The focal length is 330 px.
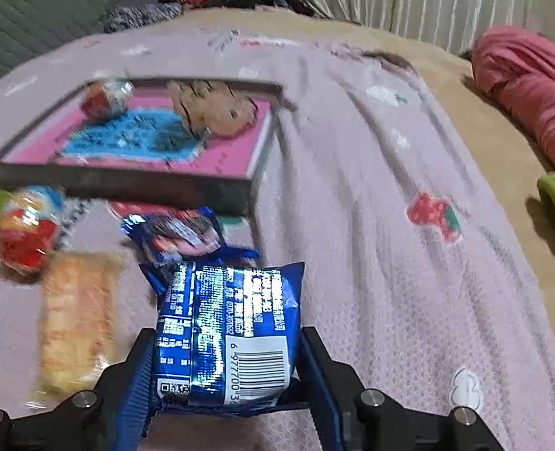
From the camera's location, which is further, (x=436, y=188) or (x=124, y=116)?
(x=124, y=116)

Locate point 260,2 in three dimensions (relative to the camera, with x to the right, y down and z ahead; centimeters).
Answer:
(-4.9, -131.2, 159.4)

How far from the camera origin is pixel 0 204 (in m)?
0.22

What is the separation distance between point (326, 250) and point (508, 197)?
0.30m

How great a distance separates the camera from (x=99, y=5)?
3.105 ft

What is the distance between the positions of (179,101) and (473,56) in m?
0.84

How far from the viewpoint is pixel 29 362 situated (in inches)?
5.26

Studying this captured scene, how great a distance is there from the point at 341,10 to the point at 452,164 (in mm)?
2376

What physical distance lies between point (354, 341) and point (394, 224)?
117 millimetres

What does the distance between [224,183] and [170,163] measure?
0.295 ft

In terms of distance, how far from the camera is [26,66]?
58.8 cm

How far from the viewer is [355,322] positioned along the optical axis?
18.6cm

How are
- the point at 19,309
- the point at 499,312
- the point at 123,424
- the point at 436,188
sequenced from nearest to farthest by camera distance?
1. the point at 123,424
2. the point at 19,309
3. the point at 499,312
4. the point at 436,188

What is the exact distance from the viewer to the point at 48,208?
19.2 centimetres

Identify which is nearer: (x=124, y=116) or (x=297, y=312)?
(x=297, y=312)

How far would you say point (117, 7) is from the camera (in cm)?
105.4

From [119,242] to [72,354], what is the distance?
0.11 metres

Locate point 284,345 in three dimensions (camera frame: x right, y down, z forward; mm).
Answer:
(3, 41, 107)

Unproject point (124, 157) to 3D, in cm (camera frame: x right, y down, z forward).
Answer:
(-15.8, -7.4, 31.0)

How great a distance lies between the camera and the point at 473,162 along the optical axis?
1.246 ft

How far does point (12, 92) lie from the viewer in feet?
1.52

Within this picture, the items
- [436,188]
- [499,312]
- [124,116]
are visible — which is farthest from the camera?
[124,116]

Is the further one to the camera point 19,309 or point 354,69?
point 354,69
